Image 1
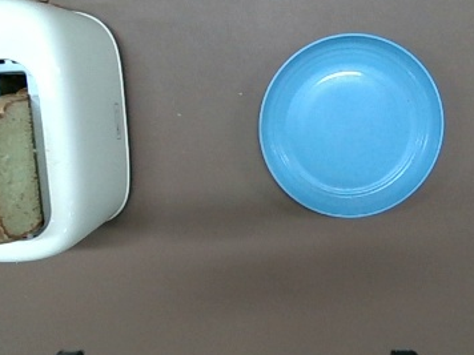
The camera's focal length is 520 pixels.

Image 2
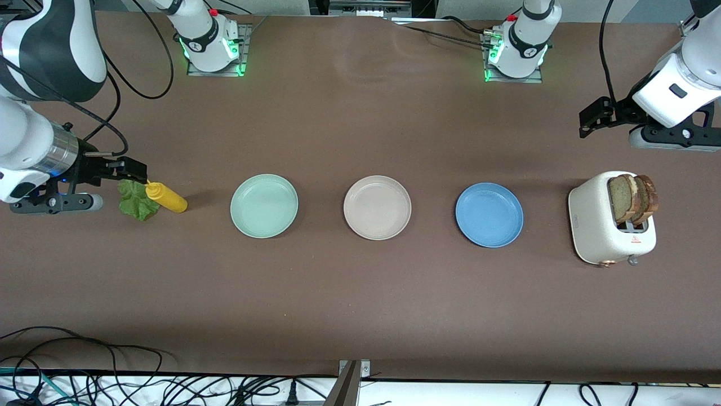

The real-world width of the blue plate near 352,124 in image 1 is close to 20.0 cm.
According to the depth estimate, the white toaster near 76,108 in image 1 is 43.3 cm from the camera.
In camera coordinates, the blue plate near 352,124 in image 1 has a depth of 57.1 cm.
